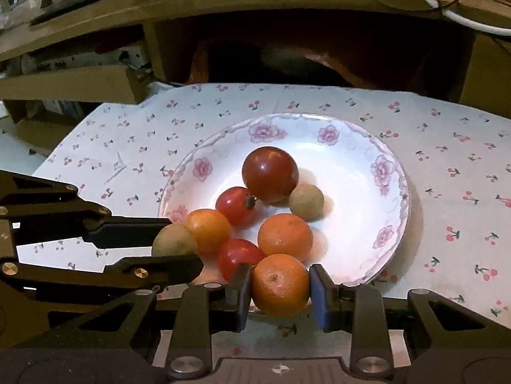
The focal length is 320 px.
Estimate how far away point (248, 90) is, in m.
0.380
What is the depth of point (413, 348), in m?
0.073
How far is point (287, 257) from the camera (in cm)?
13.9
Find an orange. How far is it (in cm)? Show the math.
Location: (280, 291)
Edges: (280, 253), (280, 317)
Span in the image = 317 - 253 = 64 px
Real span ≈ 2.8 cm
Depth = focal length * real span / span in the image = 320 * 2.8 / 64 = 14.0 cm
